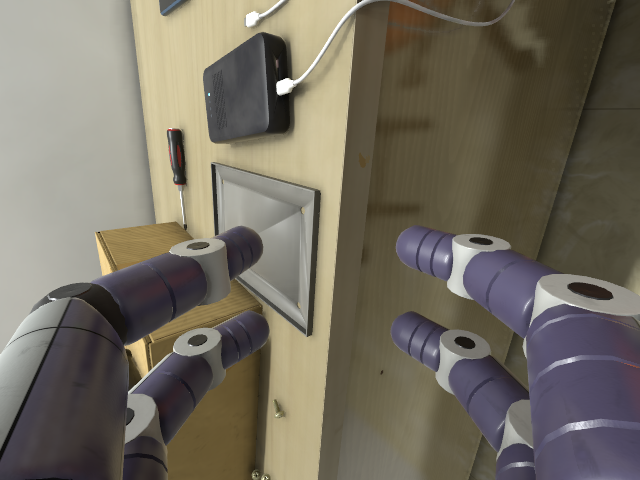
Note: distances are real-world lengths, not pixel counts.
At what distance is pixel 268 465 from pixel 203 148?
0.52 m

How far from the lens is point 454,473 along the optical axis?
94.7 cm

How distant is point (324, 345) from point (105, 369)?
0.27 metres

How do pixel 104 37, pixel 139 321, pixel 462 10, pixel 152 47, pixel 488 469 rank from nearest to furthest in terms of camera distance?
pixel 139 321 < pixel 462 10 < pixel 152 47 < pixel 104 37 < pixel 488 469

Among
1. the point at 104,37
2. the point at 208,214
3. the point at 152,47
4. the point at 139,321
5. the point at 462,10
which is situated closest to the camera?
the point at 139,321

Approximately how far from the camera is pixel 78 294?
104 mm

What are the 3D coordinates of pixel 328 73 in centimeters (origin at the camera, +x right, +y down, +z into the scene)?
(0.7, -13.8, 26.1)

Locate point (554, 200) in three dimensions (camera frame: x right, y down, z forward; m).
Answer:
(0.591, -0.100, 0.791)

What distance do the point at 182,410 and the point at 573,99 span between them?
87.0cm

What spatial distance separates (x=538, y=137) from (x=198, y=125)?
0.61 metres

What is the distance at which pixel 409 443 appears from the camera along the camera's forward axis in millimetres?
612

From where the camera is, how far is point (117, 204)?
0.74 m

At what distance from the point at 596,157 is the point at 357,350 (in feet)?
2.45

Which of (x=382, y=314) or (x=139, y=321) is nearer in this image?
(x=139, y=321)

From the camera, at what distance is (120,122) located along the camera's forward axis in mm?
702

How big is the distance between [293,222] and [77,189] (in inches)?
24.43

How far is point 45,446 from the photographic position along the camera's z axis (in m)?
0.05

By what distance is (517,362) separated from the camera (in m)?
0.93

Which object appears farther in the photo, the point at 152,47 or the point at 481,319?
the point at 481,319

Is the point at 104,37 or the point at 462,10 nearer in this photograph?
the point at 462,10

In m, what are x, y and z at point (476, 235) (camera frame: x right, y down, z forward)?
(0.081, -0.002, 0.162)

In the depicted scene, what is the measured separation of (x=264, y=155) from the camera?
35.8 centimetres

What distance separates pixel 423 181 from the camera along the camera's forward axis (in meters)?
0.38
